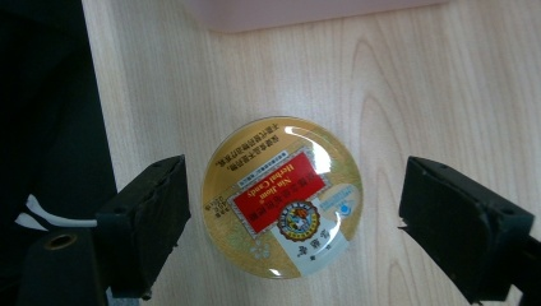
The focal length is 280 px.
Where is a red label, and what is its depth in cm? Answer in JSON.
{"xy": [294, 181], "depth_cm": 12.0}
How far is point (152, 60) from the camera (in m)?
0.14
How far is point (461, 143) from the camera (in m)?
0.15
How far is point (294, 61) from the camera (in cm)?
14.2
